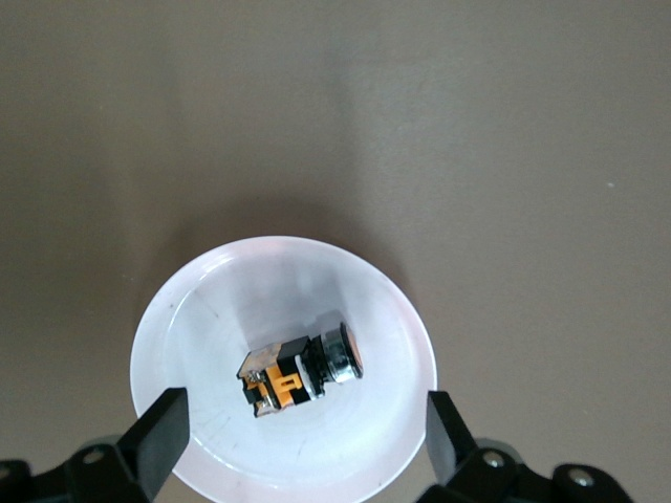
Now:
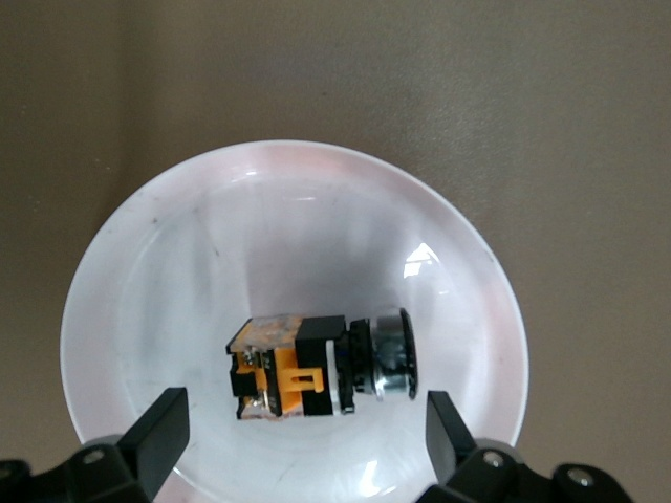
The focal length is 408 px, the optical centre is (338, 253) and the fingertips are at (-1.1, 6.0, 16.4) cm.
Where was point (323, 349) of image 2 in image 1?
[294, 362]
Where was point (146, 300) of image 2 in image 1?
[179, 357]
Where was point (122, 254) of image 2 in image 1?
[156, 332]
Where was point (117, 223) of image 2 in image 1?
[149, 315]
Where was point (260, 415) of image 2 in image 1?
[269, 411]
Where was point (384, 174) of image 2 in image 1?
[308, 243]
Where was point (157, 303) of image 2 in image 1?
[187, 357]
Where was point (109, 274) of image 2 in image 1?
[152, 347]
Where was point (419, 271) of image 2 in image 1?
[350, 294]
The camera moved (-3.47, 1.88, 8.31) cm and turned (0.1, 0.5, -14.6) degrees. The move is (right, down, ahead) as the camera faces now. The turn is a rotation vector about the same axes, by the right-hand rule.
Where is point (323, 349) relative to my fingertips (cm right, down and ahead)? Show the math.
In image 1: (294, 362)
Lens distortion: small
With the camera's turn undone = (294, 362) rotated by (-0.1, -0.5, 14.6) degrees = (264, 348)
Disparity in x = 264 - 323 = -59 px
Pixels from centre = 264 - 338 = -74 px
Depth = (focal length × move right - pixels from centre × move ahead) / disparity = (408 × (-3.47) - (-74) × 8.31) / (-59) = (-1415.76 - (-614.94)) / (-59) = -800.82 / (-59) = 13.6 cm
Right of the camera = (x - centre x) × depth / focal length = (323 - 338) × 13.6 / 408 = -0.5 cm
Down from the camera = (y - centre y) × depth / focal length = (349 - 253) × 13.6 / 408 = 3.2 cm
From the fingertips = (right, down, depth) - fingertips = (-0.5, 3.2, 13.6) - (-1.1, 6.0, 16.4) = (0.6, -2.8, -2.8) cm
If I closed now, would that point be between the fingertips? no
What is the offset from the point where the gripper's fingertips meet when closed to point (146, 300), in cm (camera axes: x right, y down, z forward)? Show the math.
In image 1: (179, 357)
Lens distortion: small, but the point shifts too little to triangulate reliably
Estimated depth ≈ 17.2 cm
Right of the camera = (x - centre x) × depth / focal length = (146 - 338) × 17.2 / 408 = -8.1 cm
Down from the camera = (y - centre y) × depth / focal length = (300 - 253) × 17.2 / 408 = 2.0 cm
From the fingertips = (right, down, depth) - fingertips = (-8.1, 2.0, 17.2) - (-1.1, 6.0, 16.4) = (-7.0, -4.0, 0.8) cm
If I closed now, would that point be between the fingertips? no
